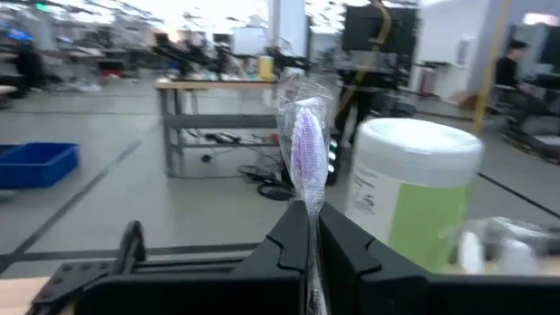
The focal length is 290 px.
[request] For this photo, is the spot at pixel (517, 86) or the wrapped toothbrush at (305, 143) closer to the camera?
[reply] the wrapped toothbrush at (305, 143)
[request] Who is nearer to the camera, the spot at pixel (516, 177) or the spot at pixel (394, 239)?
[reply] the spot at pixel (394, 239)
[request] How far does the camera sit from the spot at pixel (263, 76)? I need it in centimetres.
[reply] 253 centimeters
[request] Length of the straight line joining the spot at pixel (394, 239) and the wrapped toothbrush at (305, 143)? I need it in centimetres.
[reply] 19 centimeters
